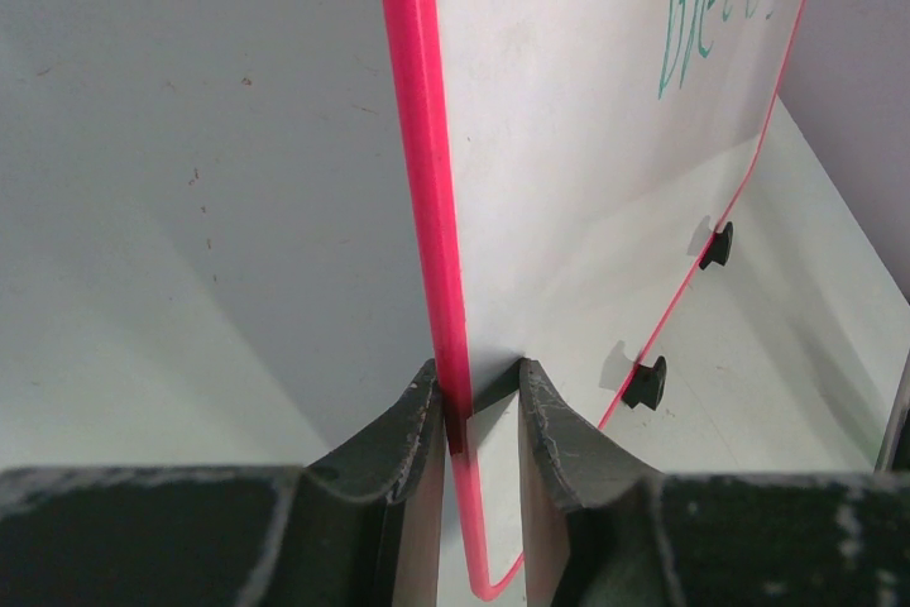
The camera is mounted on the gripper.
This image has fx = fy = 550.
What is the depth gap between the gripper fingertips and the whiteboard located at column 587, row 106, along the approach direction only? I need it in m.
=> ~0.042 meters
how far left or right do the fingers have to go to be in line with the whiteboard located at column 587, row 106
I need it in m.
=> Right: 0.025 meters
